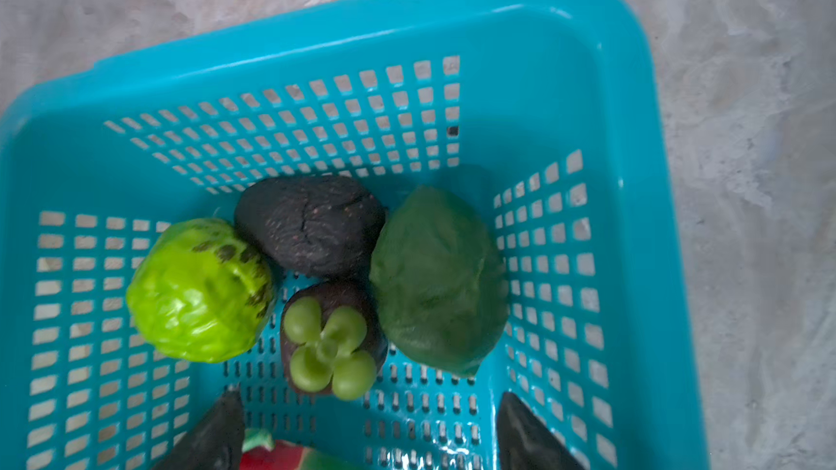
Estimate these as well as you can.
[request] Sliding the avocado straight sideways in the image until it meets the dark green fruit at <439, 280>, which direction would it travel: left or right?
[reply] right
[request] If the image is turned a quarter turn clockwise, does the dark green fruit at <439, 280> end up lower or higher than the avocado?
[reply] lower
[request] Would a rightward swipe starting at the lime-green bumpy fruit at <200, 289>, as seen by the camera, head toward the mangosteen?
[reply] yes
